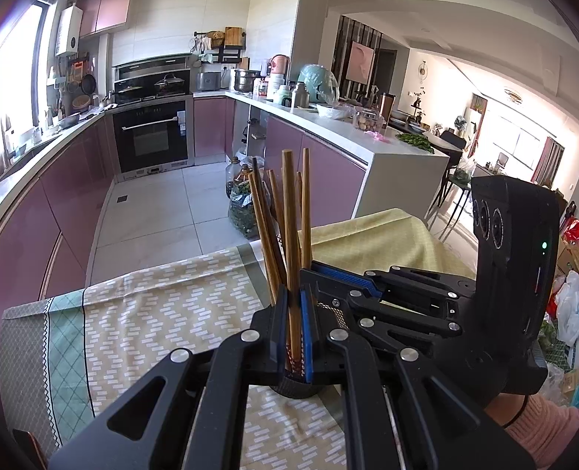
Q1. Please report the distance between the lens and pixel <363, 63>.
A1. 2.79 m

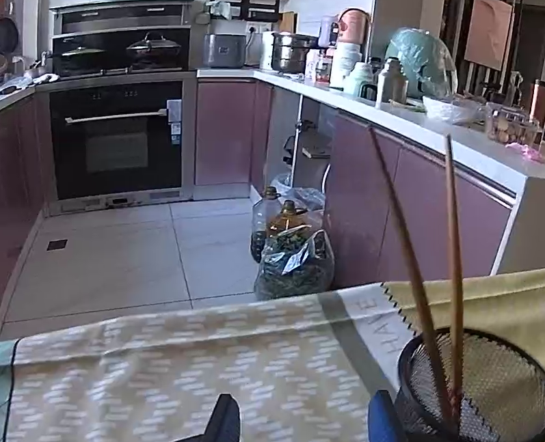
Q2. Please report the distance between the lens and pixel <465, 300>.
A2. 0.41 m

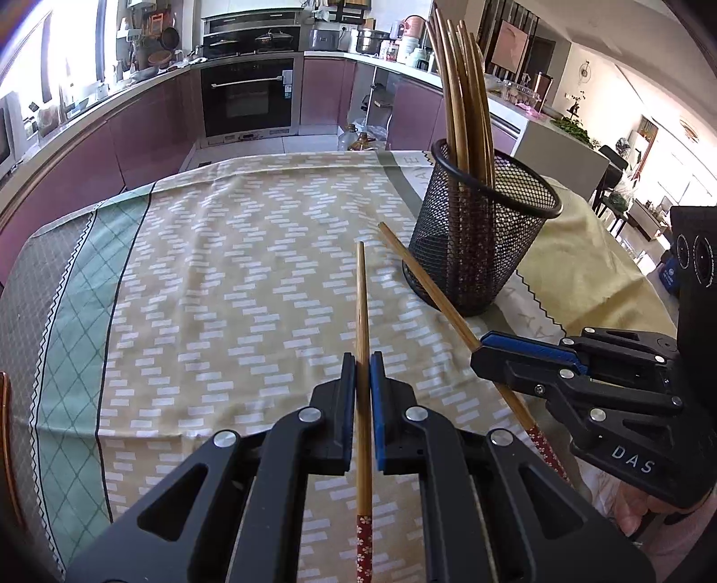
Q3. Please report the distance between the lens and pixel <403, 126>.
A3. 1.15 m

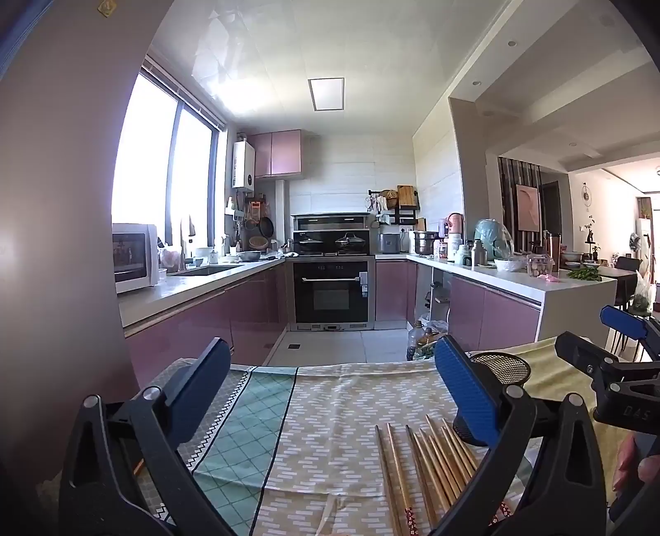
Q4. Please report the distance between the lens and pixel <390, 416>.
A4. 0.31 m

